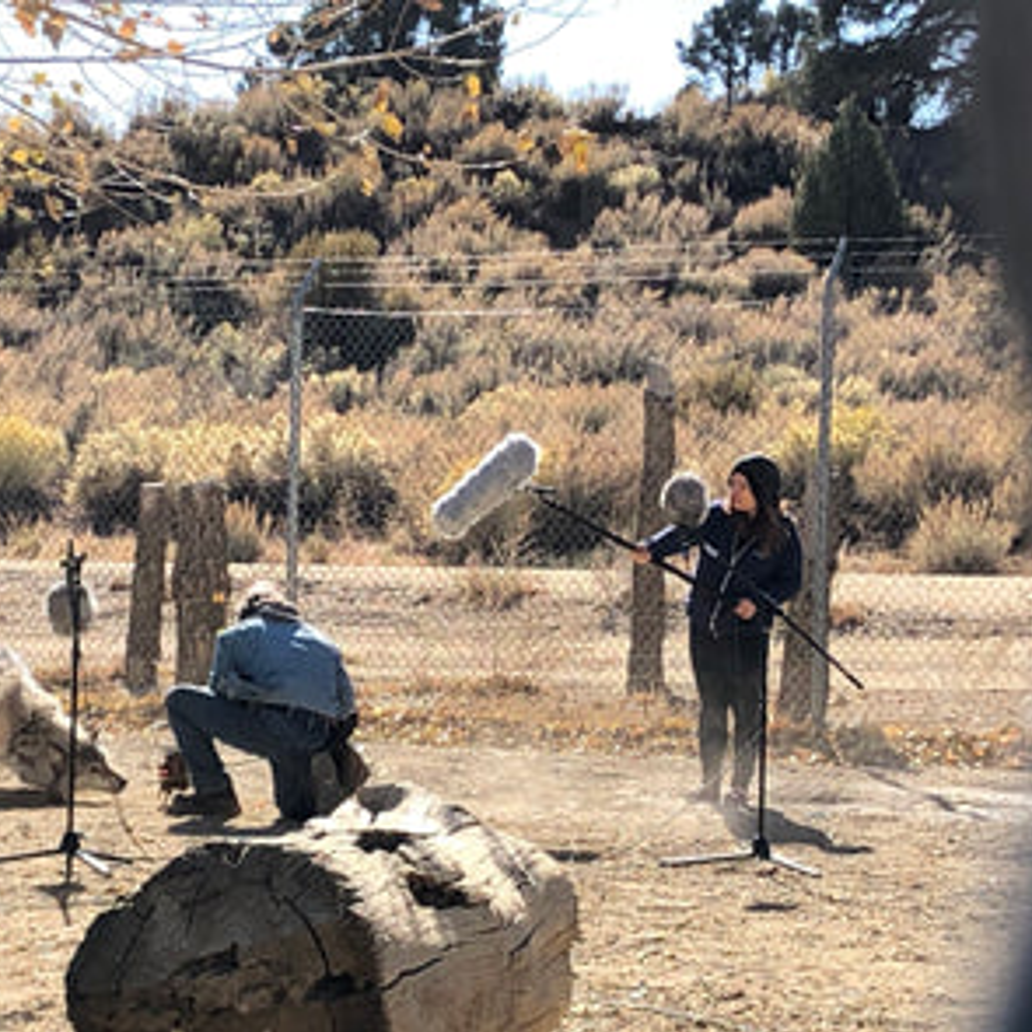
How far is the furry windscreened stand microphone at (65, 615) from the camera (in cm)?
815.6
